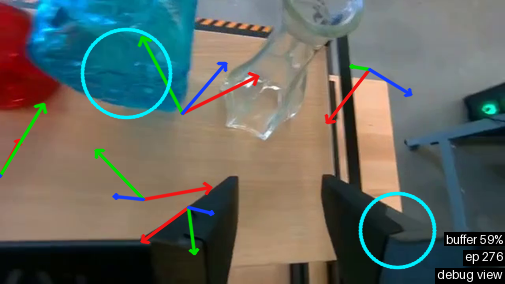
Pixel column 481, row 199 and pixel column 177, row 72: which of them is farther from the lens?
Of pixel column 481, row 199 and pixel column 177, row 72, the camera is farther from pixel column 481, row 199.

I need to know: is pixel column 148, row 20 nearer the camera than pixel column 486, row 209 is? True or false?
True

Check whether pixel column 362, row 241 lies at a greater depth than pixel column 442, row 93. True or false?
False

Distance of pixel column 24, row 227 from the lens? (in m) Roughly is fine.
Pixel column 24, row 227 is at a depth of 0.17 m.

